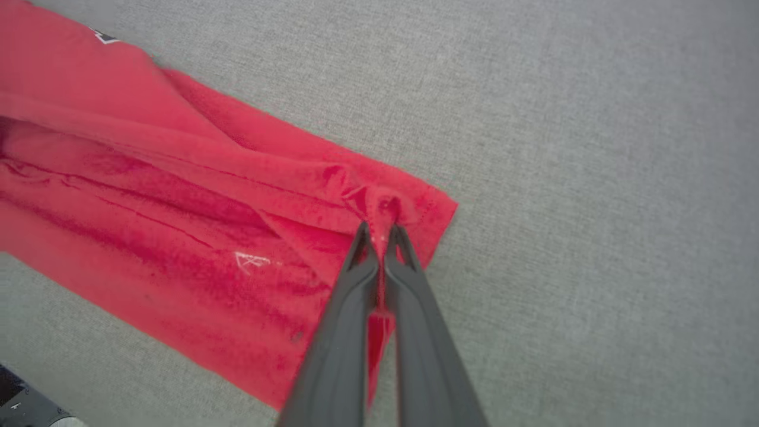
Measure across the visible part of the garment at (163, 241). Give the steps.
Actual span ~ 14.0 cm
Endpoints: (127, 321), (231, 97)
Span in pixels = sqrt((231 - 127)**2 + (321 - 97)**2) = 247 px
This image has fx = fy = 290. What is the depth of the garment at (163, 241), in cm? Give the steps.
Depth = focal length * actual span / span in pixels = 290 * 14.0 / 247 = 16.4 cm
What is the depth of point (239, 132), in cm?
17.0
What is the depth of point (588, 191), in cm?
15.7
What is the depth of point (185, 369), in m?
0.15
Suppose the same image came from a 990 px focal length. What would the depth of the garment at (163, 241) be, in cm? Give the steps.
Depth = focal length * actual span / span in pixels = 990 * 14.0 / 247 = 56.1 cm
